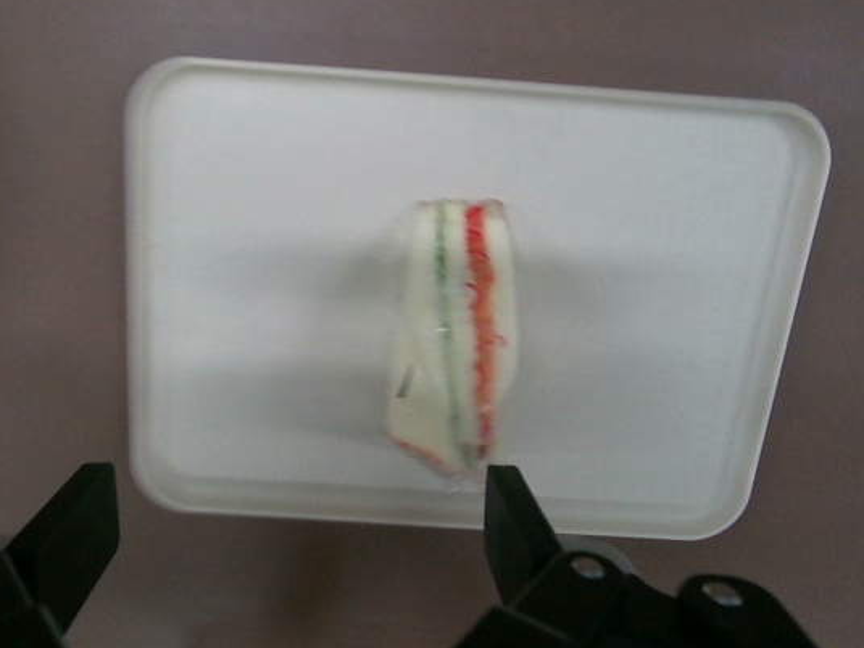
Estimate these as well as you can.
Based on this wrist cam shot, is the tray at pixel (252,281) left of where the TCP is now?
(A) No (B) Yes
B

Would you say the sandwich at pixel (453,345) is left or right of the gripper?
(A) left (B) right
B

How far should I advance the hand so its fingertips are level with the tray at pixel (252,281)?
(A) 79.7 cm (B) 40.0 cm (C) 20.1 cm (D) 158.6 cm
C

The tray at pixel (252,281) - up or down from the gripper axis in the wrist image?
(A) down (B) up
B

Looking down the gripper's axis, how far ahead of the tips is the sandwich at pixel (453,345)?
(A) 11.1 cm (B) 23.3 cm (C) 16.1 cm
C

